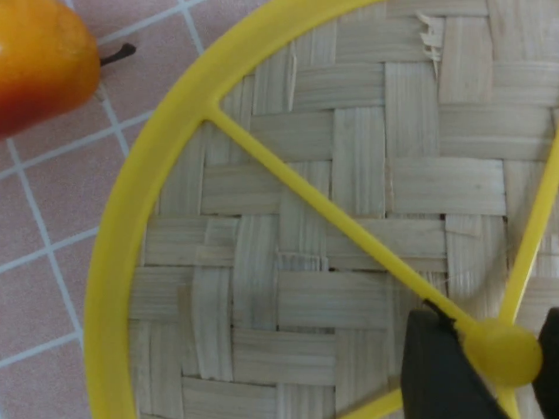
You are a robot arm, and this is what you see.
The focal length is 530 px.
The estimated depth of point column 16, row 392 from the camera is 25.1 centimetres.
Point column 39, row 350 lies at a distance from point column 144, row 104 of about 12.8 centimetres.
The camera is separated from point column 144, row 104 by 25.6 centimetres.
